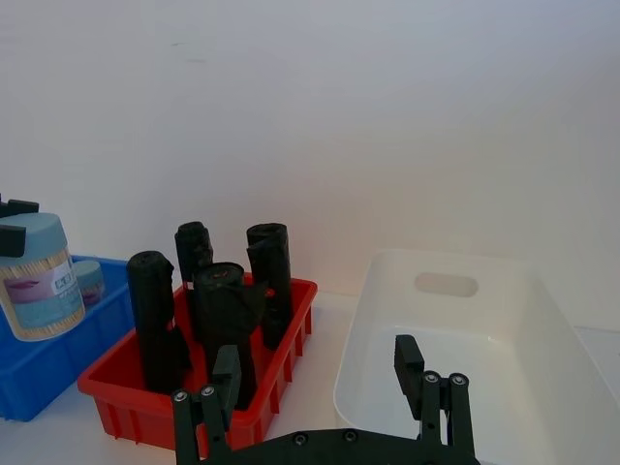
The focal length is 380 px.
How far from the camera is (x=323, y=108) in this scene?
51.3 cm

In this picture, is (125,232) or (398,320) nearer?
(398,320)

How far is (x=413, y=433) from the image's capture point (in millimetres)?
376

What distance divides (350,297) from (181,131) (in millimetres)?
372

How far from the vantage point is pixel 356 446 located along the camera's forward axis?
11.4cm

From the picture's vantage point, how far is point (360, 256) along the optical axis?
0.589m

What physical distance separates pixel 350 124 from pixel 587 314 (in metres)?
0.421

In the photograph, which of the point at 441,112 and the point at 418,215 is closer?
the point at 441,112

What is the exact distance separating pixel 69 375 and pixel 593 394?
518 mm

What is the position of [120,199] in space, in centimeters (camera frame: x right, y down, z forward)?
(-33.3, -6.0, 67.2)

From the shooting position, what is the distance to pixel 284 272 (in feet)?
1.481

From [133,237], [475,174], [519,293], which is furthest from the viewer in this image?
[133,237]

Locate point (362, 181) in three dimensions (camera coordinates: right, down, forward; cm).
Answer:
(7.7, -7.2, 53.9)

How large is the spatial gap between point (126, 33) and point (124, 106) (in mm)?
105

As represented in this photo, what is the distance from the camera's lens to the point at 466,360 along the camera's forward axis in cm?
46.5

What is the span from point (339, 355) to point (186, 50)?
46.6 cm

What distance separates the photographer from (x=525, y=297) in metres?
0.451

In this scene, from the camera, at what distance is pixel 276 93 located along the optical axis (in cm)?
52.3

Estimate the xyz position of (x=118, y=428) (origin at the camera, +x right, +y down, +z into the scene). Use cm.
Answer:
(-18.4, 19.0, 36.7)

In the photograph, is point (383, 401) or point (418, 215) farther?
point (418, 215)

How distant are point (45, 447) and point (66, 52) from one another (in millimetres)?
547

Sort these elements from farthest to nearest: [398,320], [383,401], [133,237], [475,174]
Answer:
1. [133,237]
2. [398,320]
3. [475,174]
4. [383,401]

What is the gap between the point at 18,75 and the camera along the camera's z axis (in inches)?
24.57
